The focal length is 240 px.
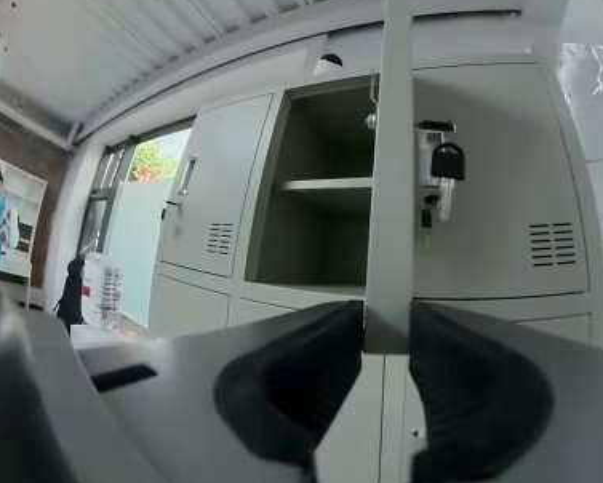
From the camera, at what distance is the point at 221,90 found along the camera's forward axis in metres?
1.671

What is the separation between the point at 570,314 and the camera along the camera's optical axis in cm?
19.4

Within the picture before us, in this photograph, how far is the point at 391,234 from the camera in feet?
0.368

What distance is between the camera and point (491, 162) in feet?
0.881

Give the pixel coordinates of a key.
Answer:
(443,162)

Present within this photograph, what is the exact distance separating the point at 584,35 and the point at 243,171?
1629 mm

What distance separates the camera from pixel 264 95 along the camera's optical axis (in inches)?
21.31

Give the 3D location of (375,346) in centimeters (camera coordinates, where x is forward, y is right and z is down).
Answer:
(11.3, 3.2, 5.2)

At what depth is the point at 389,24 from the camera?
113mm

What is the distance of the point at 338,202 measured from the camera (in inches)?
22.40

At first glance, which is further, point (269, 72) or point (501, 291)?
point (269, 72)

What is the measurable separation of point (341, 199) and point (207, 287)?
0.335 m

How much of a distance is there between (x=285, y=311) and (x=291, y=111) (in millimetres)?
437

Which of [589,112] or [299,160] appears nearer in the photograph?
[589,112]

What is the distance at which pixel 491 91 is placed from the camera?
27.0cm

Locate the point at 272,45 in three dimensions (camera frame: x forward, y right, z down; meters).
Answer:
(1.261, -0.268, -1.193)

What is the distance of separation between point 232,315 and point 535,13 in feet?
5.525
